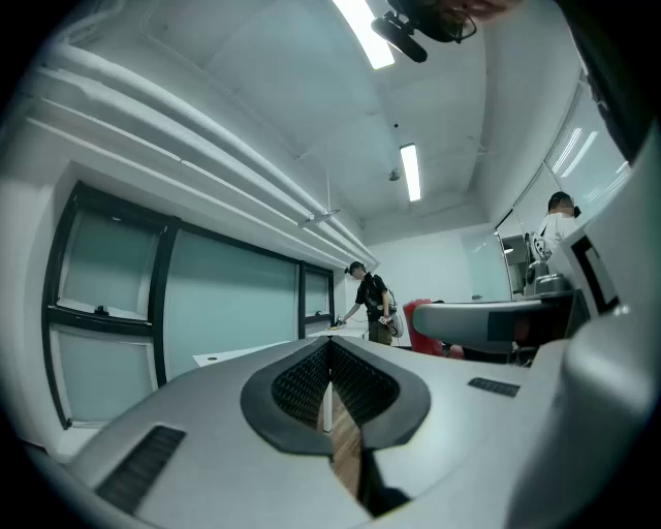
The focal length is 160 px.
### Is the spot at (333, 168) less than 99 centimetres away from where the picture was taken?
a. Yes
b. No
b

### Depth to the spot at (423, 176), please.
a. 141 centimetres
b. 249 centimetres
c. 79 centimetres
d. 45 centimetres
b

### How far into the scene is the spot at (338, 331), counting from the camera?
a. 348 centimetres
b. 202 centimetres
b

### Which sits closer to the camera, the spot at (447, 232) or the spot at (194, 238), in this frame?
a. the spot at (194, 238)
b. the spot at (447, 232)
a

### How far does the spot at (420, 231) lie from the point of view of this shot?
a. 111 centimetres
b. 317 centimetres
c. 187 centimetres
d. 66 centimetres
b

